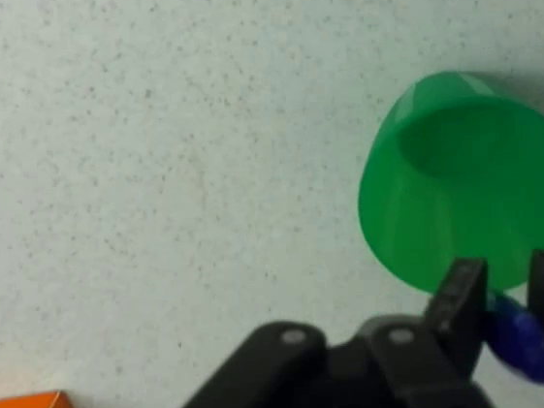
pixel 534,313 range from camera ... 6.0 inches
pixel 174,89 vs pixel 198,352 farther ... pixel 198,352
farther one between pixel 110,381 and pixel 532,183 ... pixel 110,381
